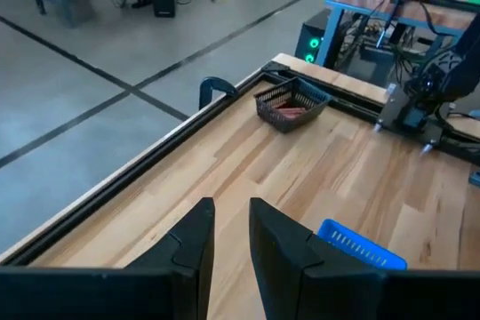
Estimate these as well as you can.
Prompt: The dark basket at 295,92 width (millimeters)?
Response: About 162 mm across.

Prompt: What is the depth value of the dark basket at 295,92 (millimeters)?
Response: It's 725 mm away.

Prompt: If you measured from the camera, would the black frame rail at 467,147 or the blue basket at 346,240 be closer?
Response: The blue basket, by the look of it.

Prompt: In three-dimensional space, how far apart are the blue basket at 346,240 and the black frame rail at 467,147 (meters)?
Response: It comes to 0.410 m.

